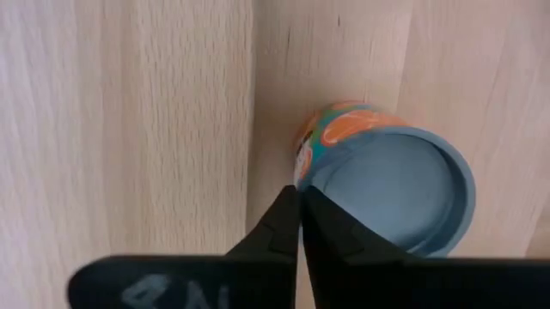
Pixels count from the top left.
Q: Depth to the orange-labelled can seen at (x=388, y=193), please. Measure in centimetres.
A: Roughly 11.3 cm.
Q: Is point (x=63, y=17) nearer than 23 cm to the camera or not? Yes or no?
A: Yes.
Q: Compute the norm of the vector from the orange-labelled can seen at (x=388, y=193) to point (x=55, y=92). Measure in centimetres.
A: Close to 13.3 cm.
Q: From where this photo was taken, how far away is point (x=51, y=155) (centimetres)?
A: Looks like 10.9 cm.
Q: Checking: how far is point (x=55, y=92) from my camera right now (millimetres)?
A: Estimated at 102 mm.
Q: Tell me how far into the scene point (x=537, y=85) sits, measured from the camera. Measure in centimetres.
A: Roughly 14.0 cm from the viewpoint.
